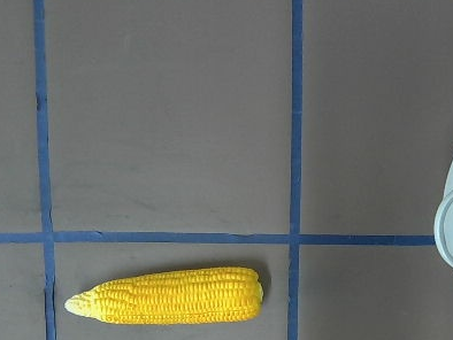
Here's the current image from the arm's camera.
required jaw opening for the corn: 4.8 centimeters
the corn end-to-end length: 18.7 centimeters
